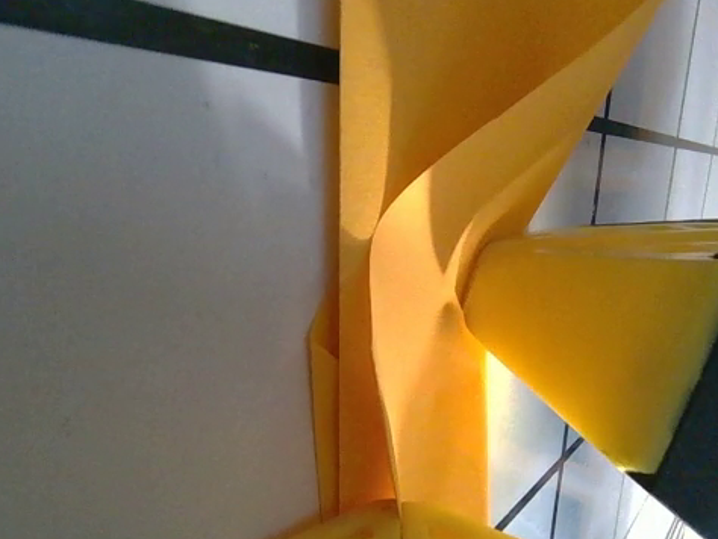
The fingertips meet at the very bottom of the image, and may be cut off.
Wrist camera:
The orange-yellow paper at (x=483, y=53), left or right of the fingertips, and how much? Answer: right: 1.4 cm
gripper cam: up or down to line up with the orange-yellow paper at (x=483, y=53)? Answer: up
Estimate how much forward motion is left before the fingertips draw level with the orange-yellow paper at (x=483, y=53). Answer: 3.4 cm
